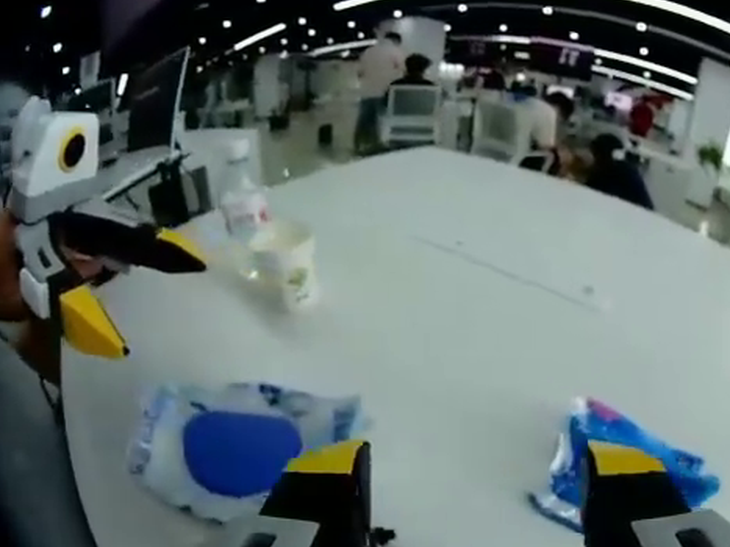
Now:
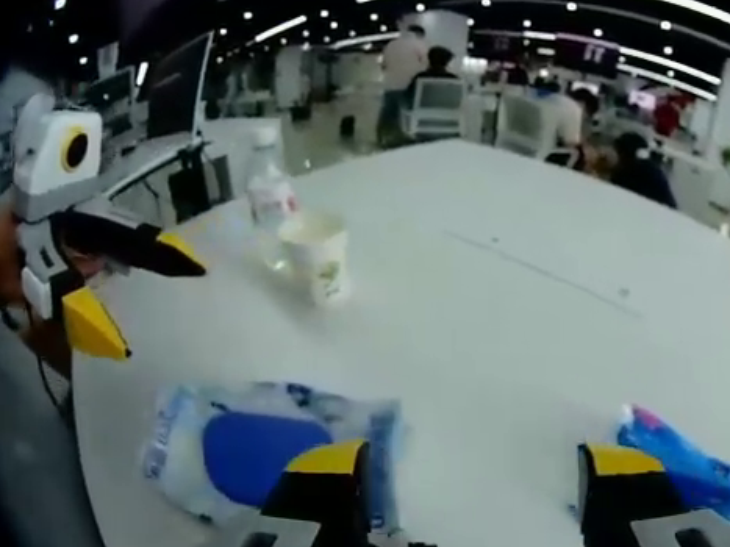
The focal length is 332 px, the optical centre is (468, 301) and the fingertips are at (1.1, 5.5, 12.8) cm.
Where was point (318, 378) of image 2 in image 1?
[288, 379]
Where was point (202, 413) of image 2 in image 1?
[182, 412]
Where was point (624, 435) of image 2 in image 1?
[575, 426]
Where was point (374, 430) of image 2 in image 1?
[337, 424]
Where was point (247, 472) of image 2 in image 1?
[226, 467]
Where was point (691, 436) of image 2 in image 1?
[654, 429]
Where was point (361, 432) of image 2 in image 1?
[326, 426]
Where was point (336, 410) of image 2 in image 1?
[303, 406]
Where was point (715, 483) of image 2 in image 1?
[678, 474]
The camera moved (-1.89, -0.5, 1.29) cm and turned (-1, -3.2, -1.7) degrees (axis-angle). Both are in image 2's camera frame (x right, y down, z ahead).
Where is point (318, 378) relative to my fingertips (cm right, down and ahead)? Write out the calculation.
Same point in image 1: (288, 379)
Lens distortion: too large to triangulate
Depth by eye ≈ 25.4 cm
Right of the camera ≈ -12.7 cm
Down from the camera ≈ 6.5 cm
From the fingertips = (right, down, depth) − fingertips = (-12.7, 6.5, 25.4) − (1.1, 5.5, 12.8) = (-13.8, 1.0, 12.6) cm
Between the fingers? no
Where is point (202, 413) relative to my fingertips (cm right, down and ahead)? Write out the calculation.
Same point in image 1: (182, 412)
Lens distortion: too large to triangulate
Depth by eye ≈ 19.4 cm
Right of the camera ≈ -21.7 cm
Down from the camera ≈ 9.1 cm
From the fingertips = (right, down, depth) − fingertips = (-21.7, 9.1, 19.4) − (1.1, 5.5, 12.8) = (-22.8, 3.6, 6.6) cm
Between the fingers? no
